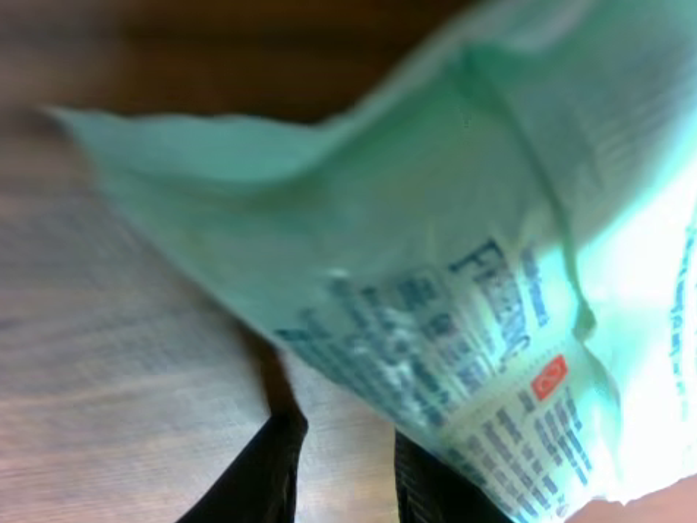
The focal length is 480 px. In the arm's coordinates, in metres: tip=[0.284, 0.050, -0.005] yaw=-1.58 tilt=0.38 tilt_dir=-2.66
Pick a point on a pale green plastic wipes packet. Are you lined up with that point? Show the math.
Pale green plastic wipes packet: at (522, 246)
Spot straight below the gripper: (345, 413)
Offset right in the image ≈ 0.026 m
Offset up in the image ≈ 0.045 m
Image right, in the arm's axes = (cos(yaw), sin(yaw)) = (cos(-1.58), sin(-1.58)) = (-0.009, -1.000)
Image up, in the arm's axes = (-sin(yaw), cos(yaw)) = (1.000, -0.009)
Move = offset right · image right + offset up · image up = 0.026 · (-0.009, -1.000) + 0.045 · (1.000, -0.009) = (0.045, -0.026) m
New position = tip + move = (0.284, 0.050) + (0.045, -0.026) = (0.329, 0.024) m
Distance to move = √(0.045² + (-0.026)²) = 0.052 m
Lined up (within 0.02 m)? 0.052 ≥ 0.02, so no
